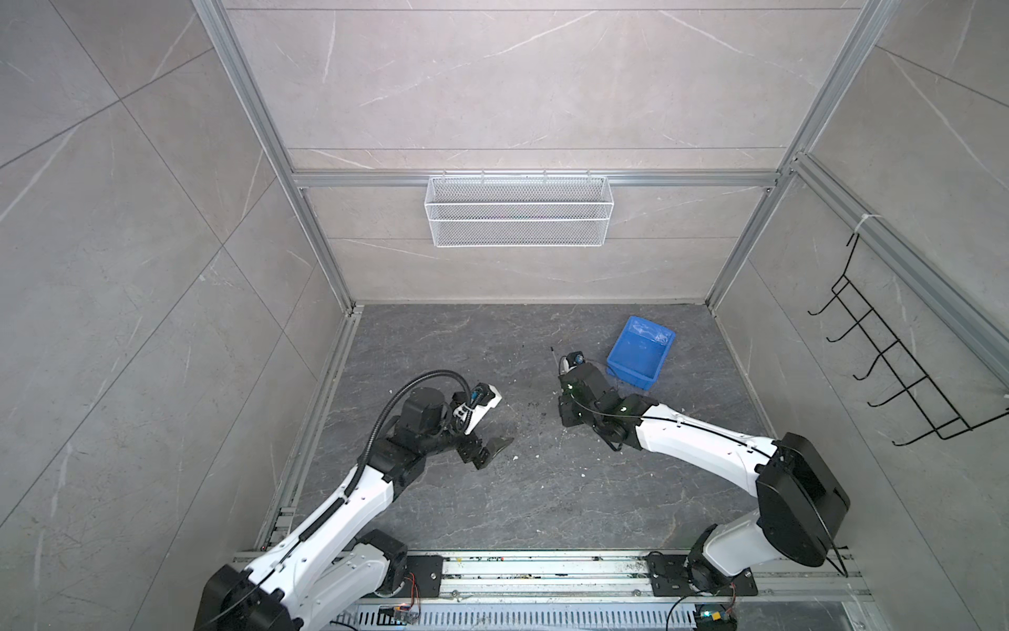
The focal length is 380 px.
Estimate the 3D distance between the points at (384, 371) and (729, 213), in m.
1.037
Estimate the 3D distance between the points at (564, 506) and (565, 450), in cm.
13.0
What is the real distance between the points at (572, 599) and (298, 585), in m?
0.517
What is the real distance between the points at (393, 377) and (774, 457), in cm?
87.8
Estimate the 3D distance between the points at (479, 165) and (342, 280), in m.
0.575
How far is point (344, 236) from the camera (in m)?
1.084
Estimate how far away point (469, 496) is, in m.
0.855
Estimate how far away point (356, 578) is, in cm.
57.1
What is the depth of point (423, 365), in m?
1.078
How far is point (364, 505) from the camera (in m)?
0.509
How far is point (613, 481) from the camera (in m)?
0.872
